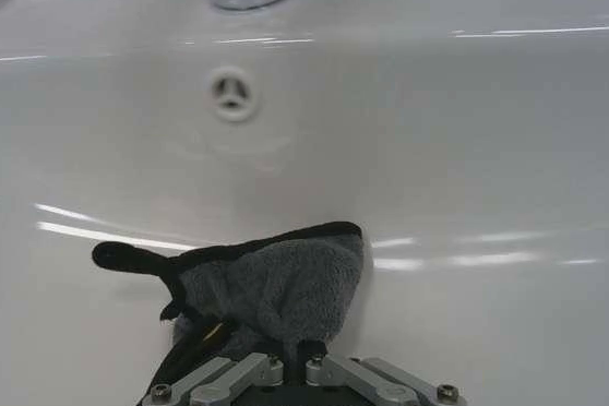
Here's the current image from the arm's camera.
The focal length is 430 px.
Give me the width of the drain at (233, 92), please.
2.6 cm.
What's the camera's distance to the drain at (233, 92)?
22.5 cm.
